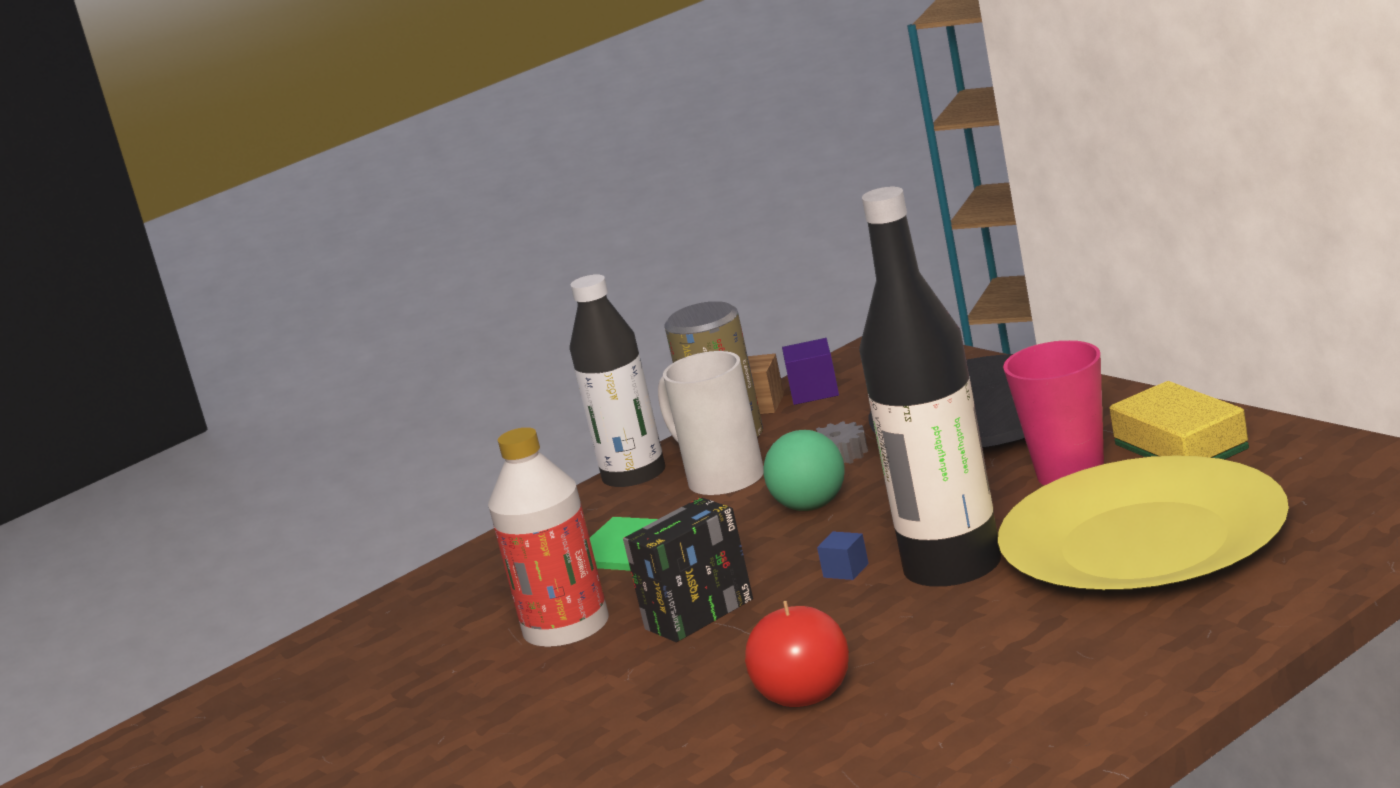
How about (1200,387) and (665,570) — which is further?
(1200,387)

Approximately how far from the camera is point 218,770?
1774 mm

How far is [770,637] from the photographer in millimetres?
1654

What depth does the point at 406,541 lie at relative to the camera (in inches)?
161.45

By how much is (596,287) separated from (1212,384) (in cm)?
64.8

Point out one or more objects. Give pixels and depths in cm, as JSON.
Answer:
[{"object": "bottle", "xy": [545, 545], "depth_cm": 181.3}]

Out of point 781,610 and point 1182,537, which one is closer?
point 781,610

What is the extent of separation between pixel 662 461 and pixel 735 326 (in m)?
0.14

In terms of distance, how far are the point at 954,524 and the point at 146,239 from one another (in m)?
3.17

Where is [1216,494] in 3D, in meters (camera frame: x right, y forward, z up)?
(0.394, 1.827, -0.077)

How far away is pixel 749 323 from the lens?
15.528 ft

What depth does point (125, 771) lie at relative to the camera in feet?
5.92

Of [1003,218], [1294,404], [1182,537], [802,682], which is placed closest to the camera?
[802,682]

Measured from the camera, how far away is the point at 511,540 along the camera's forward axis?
181.7 cm

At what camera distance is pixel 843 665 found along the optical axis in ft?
5.45

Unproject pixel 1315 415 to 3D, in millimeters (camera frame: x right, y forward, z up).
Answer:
(572, 2227, -20)

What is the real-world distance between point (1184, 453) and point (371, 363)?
328.1 cm

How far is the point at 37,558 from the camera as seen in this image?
172.37 inches
